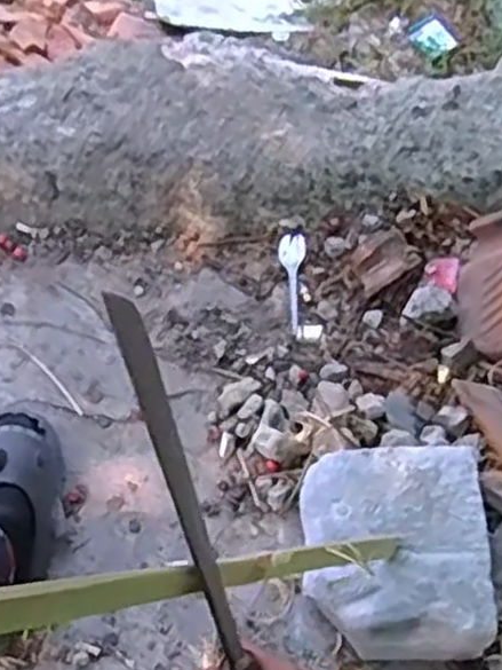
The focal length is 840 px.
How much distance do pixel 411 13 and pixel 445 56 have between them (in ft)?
0.513

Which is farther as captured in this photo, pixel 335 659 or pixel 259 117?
pixel 259 117

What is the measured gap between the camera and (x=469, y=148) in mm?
1241

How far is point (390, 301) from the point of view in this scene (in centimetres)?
117.4

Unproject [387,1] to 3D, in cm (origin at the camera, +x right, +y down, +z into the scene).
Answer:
(30.5, -74.0, 203.6)

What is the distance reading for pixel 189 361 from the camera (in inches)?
44.92

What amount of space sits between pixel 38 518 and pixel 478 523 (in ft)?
1.667

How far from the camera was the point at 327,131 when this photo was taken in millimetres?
1258

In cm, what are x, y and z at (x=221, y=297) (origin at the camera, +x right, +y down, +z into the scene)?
(-4.2, -5.0, 120.0)

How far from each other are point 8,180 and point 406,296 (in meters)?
0.585

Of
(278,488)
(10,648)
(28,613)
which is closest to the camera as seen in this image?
(28,613)

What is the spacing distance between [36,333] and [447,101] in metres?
0.670

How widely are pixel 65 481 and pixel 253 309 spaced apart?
1.154 ft

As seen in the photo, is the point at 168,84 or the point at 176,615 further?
the point at 168,84

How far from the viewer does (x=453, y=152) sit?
48.82 inches

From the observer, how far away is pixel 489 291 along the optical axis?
1.132 meters

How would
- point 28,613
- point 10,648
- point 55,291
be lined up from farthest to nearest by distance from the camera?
point 55,291, point 10,648, point 28,613

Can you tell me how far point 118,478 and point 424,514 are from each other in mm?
386

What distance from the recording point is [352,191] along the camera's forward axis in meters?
1.241

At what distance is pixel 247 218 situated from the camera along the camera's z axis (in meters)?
1.242

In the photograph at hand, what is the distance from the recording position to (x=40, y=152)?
4.036 ft

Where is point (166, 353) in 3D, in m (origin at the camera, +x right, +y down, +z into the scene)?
(-0.116, 0.027, 1.151)

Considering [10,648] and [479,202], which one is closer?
[10,648]
